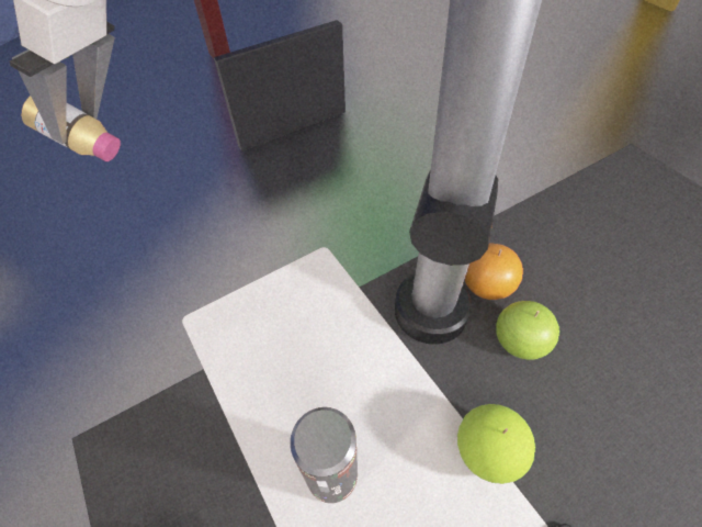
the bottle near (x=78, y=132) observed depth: 47.9 cm
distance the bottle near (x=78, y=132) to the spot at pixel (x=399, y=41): 225.2 cm
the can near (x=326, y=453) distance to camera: 33.7 cm
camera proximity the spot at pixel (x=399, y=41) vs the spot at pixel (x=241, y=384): The spot at pixel (x=241, y=384)
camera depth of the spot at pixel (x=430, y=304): 50.2 cm
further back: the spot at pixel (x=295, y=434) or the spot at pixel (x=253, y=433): The spot at pixel (x=253, y=433)
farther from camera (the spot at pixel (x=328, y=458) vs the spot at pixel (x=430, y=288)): The spot at pixel (x=430, y=288)
